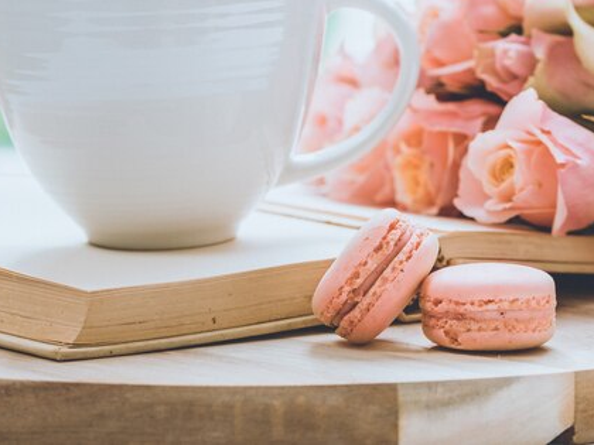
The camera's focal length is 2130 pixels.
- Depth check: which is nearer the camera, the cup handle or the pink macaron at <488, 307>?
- The pink macaron is closer to the camera.
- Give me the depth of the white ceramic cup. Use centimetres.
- 61.2 cm or so.
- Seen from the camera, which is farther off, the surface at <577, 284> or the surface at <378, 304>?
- The surface at <577, 284> is deeper.
